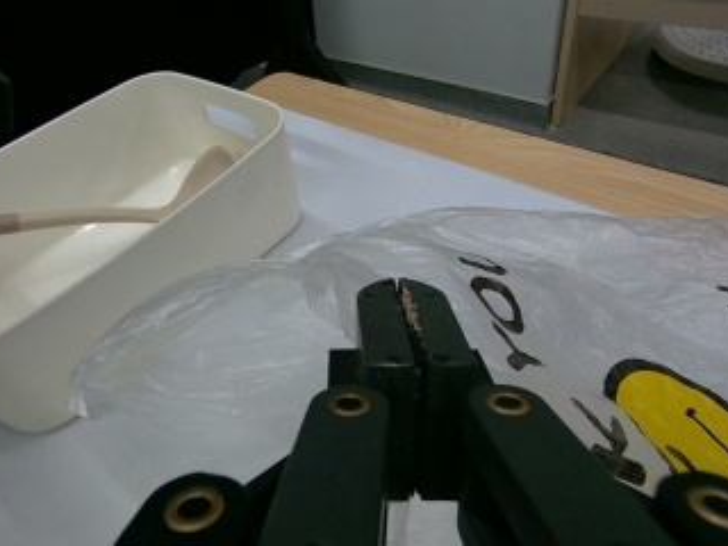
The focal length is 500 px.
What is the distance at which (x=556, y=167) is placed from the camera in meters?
0.448

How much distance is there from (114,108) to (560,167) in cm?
40.4

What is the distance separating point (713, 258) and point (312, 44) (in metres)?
1.436

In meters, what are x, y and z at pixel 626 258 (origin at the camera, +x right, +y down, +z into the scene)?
(0.158, -0.009, 0.301)

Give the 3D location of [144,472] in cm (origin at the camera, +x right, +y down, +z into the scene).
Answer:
(-12.7, 11.5, 28.1)

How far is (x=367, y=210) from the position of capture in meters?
0.411

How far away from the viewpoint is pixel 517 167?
0.455 metres

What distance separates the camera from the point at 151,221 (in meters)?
0.411

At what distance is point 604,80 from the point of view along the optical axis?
1.635 m

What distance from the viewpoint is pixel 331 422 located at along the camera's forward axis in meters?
0.064

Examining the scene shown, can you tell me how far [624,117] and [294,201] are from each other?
1.435 meters

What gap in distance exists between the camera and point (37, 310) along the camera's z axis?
0.823ft

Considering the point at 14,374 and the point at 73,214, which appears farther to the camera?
the point at 73,214

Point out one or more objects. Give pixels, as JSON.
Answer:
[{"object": "wooden spoon", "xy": [96, 210]}]

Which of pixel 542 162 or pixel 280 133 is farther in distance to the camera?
pixel 542 162

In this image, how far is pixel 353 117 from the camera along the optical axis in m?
0.553

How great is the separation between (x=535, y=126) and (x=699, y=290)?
1.336 m

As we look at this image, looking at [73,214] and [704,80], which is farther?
[704,80]
